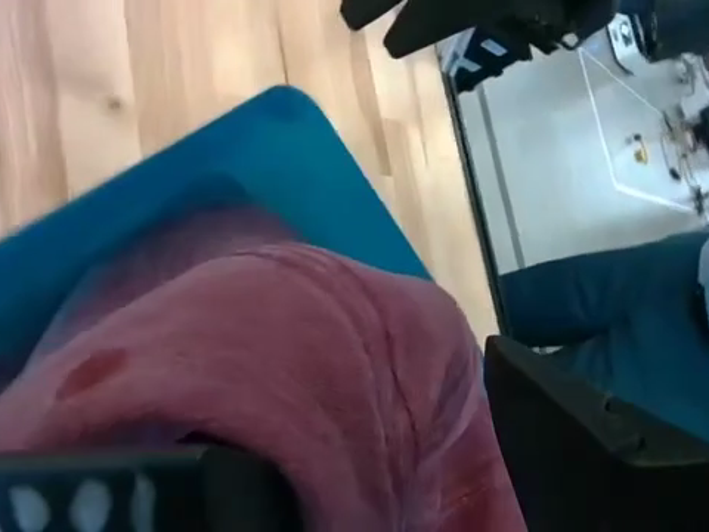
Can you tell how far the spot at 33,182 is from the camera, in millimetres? ~193 mm
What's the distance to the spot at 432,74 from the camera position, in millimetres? ~416 mm
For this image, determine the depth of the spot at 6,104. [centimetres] ~19.3 cm
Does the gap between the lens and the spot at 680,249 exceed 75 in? nope
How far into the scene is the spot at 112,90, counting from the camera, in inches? ~8.8 in
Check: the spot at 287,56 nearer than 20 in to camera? yep
